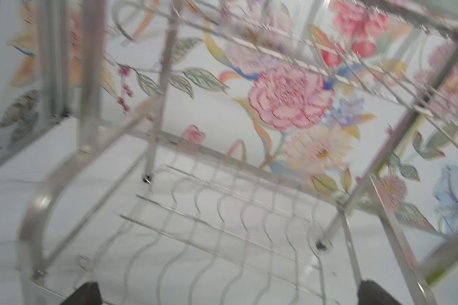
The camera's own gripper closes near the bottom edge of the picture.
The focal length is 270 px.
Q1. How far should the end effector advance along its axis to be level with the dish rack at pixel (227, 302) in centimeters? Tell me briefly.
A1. Approx. 14.9 cm.

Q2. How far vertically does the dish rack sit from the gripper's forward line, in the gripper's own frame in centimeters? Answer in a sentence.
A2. I'd say 21.5 cm down.

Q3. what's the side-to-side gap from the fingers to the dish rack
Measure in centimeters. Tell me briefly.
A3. 0.1 cm to the left, roughly.

